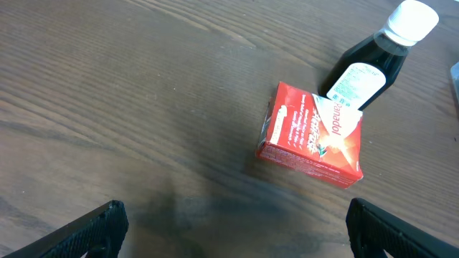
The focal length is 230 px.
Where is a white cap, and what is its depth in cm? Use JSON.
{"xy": [412, 21], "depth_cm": 17.3}
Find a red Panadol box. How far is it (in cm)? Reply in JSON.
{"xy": [310, 139], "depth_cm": 19.5}
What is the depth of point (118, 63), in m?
0.239
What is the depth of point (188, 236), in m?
0.172
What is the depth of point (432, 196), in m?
0.226
